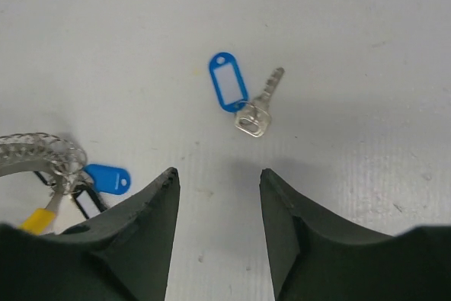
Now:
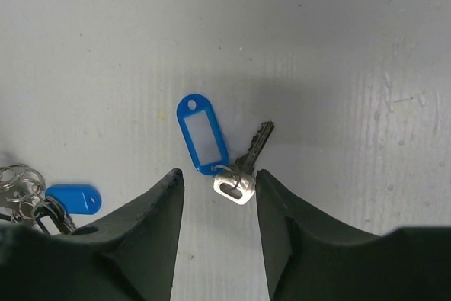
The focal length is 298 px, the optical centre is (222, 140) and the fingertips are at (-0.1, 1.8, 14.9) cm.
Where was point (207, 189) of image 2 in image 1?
[229, 127]
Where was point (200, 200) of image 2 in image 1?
[222, 137]
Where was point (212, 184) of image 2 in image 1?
[233, 121]
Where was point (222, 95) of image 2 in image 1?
[244, 52]
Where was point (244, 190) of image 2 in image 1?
[259, 125]
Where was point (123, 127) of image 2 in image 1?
[162, 85]
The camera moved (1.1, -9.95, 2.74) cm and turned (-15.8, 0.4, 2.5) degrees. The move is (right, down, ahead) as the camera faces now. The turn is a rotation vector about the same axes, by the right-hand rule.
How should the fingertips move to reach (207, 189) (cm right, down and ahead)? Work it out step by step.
Same point in image 1: (229, 127)
Lens distortion: small
Without the rotation = (229, 127) rotated by (15.8, -0.4, -2.5) degrees = (225, 41)
Shift in y = 41 − 189 = -148 px
Pixels from centre = 41 − 140 = -99 px
Depth = (focal length × move down − pixels from centre × move ahead) ÷ shift = (298 × (-9.95) − (-99) × 2.74) ÷ (-148) = (-2965.1 − (-271.26)) ÷ (-148) = -2693.84 ÷ (-148) = 18.2 cm
Right of the camera = (x − centre x) × depth ÷ focal length = (207 − 222) × 18.2 ÷ 298 = -0.9 cm
Down from the camera = (y − centre y) × depth ÷ focal length = (189 − 140) × 18.2 ÷ 298 = 3.0 cm
Offset = (right, down, depth) − fingertips = (-0.9, 3.0, 18.2) − (-0.1, 1.8, 14.9) = (-0.8, 1.2, 3.3) cm
Between the fingers? no
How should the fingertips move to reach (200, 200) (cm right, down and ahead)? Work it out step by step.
Same point in image 1: (222, 137)
Lens distortion: small
Without the rotation = (222, 137) rotated by (15.8, -0.4, -2.5) degrees = (218, 53)
Shift in y = 53 − 200 = -147 px
Pixels from centre = 53 − 140 = -87 px
Depth = (focal length × move down − pixels from centre × move ahead) ÷ shift = (298 × (-9.95) − (-87) × 2.74) ÷ (-147) = (-2965.1 − (-238.38)) ÷ (-147) = -2726.72 ÷ (-147) = 18.5 cm
Right of the camera = (x − centre x) × depth ÷ focal length = (200 − 222) × 18.5 ÷ 298 = -1.4 cm
Down from the camera = (y − centre y) × depth ÷ focal length = (200 − 140) × 18.5 ÷ 298 = 3.7 cm
Offset = (right, down, depth) − fingertips = (-1.4, 3.7, 18.5) − (-0.1, 1.8, 14.9) = (-1.3, 1.9, 3.6) cm
Between the fingers? no
